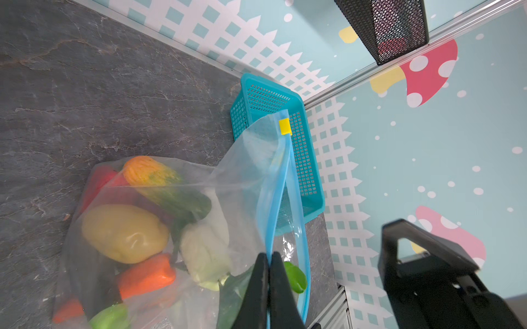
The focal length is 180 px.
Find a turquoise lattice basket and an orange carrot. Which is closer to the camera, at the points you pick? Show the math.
Turquoise lattice basket: at (302, 159), depth ~ 59.3 cm
Orange carrot: at (146, 274), depth ~ 21.6 cm
Comparison: 21.6 < 59.3
Closer to the camera: orange carrot
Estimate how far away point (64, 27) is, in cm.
29.5
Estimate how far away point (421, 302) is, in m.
0.153
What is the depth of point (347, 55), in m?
0.621
